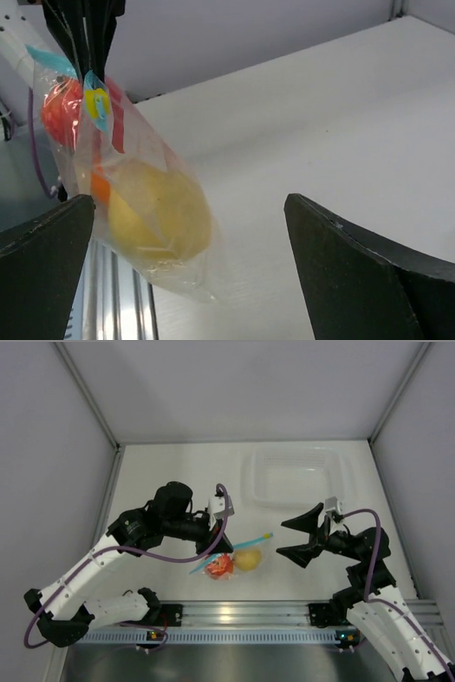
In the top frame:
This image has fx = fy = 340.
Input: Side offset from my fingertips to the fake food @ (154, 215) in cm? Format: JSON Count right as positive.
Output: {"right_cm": -2.3}
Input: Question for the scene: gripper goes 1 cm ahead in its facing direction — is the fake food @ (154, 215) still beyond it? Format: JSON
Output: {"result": true}
